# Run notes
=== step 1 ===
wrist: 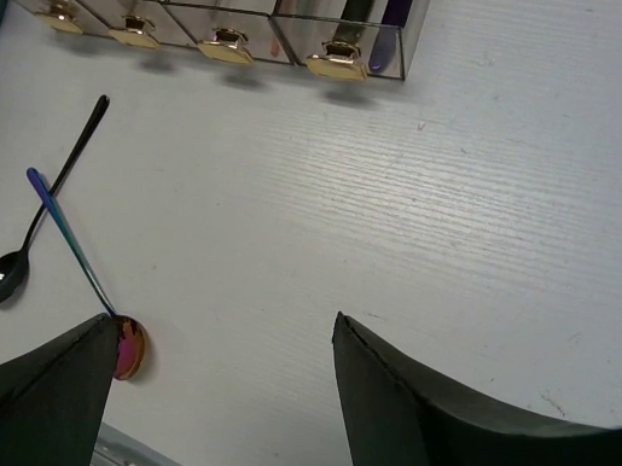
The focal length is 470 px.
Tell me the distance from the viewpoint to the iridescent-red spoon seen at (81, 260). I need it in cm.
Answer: Depth: 40.1 cm.
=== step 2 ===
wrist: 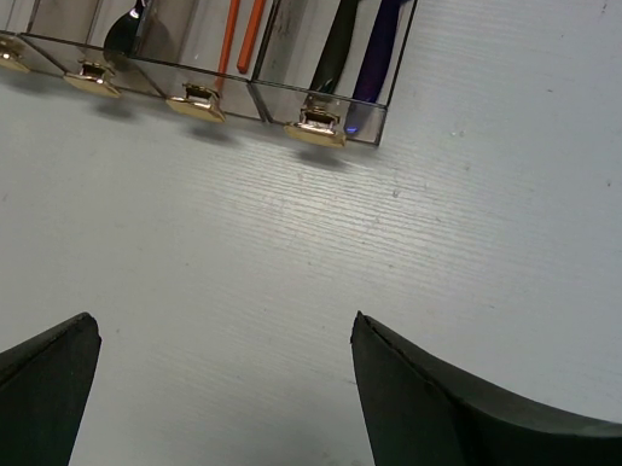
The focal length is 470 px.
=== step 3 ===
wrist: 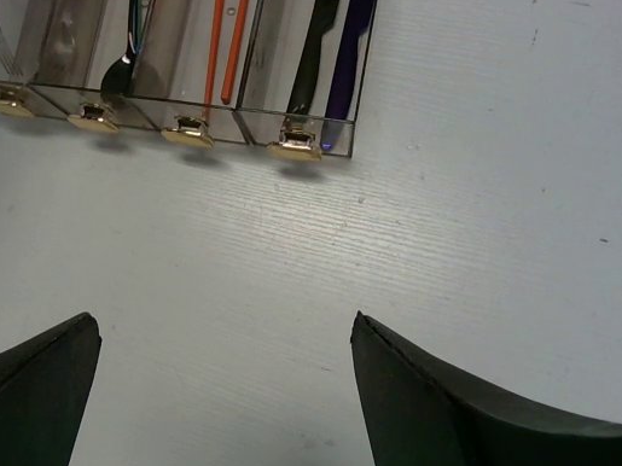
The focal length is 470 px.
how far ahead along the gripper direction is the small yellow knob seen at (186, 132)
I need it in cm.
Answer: I'd say 22.1 cm.
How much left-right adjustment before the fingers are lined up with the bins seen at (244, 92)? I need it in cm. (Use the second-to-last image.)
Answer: 0.5 cm right, more or less.
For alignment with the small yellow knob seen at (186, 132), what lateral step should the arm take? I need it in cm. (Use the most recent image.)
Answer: Just about 3.8 cm left.
